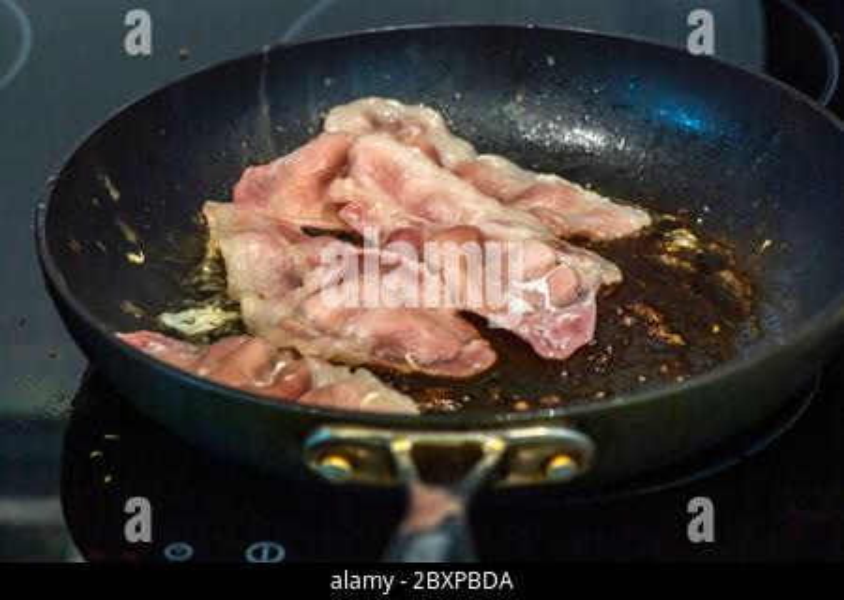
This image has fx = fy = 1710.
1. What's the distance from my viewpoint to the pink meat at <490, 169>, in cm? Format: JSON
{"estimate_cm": 59}
